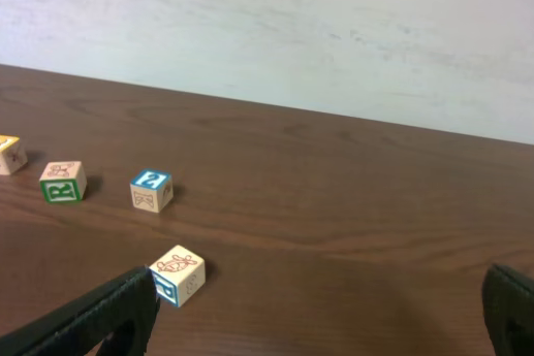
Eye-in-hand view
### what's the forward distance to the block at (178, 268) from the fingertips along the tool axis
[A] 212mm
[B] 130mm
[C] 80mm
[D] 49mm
[B]

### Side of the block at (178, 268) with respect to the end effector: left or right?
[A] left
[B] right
[A]

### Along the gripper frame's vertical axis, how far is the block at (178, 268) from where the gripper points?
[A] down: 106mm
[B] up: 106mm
[A]

